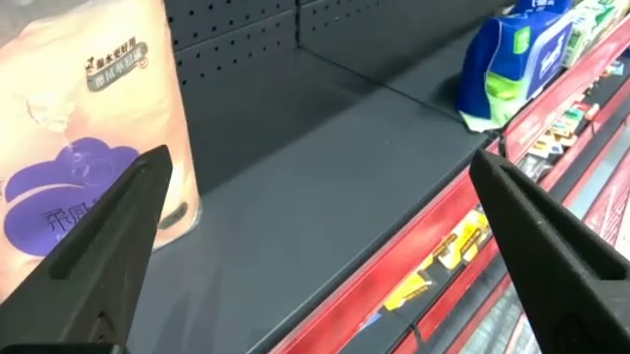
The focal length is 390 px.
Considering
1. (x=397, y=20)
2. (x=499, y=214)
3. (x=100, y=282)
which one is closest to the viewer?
(x=100, y=282)

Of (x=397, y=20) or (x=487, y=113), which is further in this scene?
(x=397, y=20)

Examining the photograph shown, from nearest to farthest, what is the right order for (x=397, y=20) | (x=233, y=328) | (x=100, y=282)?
1. (x=100, y=282)
2. (x=233, y=328)
3. (x=397, y=20)

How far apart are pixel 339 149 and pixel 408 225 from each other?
98mm

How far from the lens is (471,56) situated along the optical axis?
0.39m

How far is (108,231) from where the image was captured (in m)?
0.09

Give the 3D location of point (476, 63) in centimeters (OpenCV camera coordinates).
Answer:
(15.5, -10.9, 38.4)

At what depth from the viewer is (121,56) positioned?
179 millimetres

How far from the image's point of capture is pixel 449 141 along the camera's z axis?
1.228 feet

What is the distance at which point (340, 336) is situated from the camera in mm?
280

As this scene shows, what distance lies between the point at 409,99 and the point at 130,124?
1.000 feet

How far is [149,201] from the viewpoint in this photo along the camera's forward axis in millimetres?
107

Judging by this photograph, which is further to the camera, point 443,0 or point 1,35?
point 443,0

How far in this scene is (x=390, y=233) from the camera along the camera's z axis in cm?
29.6

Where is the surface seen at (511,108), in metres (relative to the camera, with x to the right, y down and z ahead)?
(0.187, -0.065, 0.382)

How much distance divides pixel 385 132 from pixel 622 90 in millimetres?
1173

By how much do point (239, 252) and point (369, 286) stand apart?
98mm

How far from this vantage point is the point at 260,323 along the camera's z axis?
0.24 metres

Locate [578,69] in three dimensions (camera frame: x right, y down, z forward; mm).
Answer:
(315, -129, 483)

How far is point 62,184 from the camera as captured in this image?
191mm

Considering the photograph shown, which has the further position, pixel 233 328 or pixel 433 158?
pixel 433 158

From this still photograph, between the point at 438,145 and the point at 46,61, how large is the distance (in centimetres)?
31.0

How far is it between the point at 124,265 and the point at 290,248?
0.20 metres
